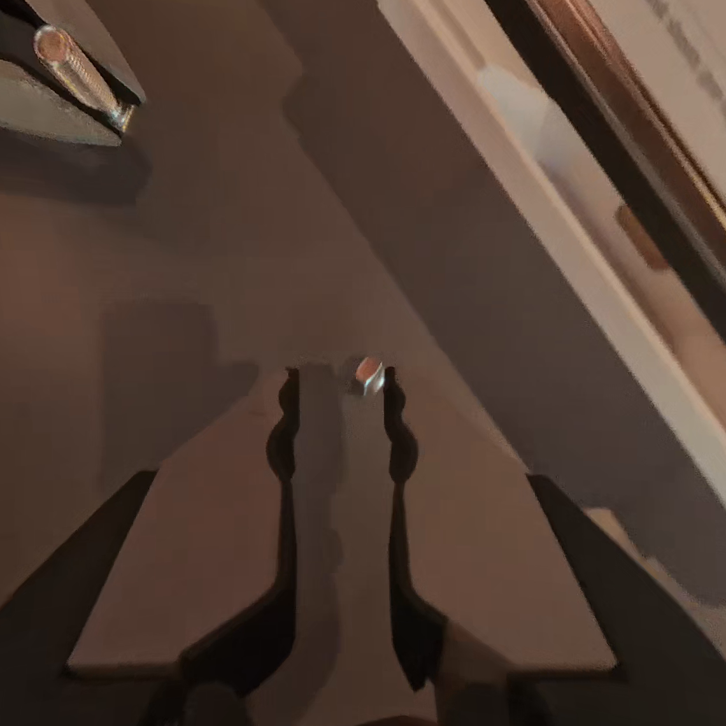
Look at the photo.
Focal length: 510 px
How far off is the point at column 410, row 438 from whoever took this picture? roughly 0.104 meters
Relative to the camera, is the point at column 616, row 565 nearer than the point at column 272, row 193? yes
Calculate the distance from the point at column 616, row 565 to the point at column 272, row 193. roughly 0.203 meters
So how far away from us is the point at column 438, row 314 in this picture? roughly 0.225 meters
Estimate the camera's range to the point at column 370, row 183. roughly 0.230 meters
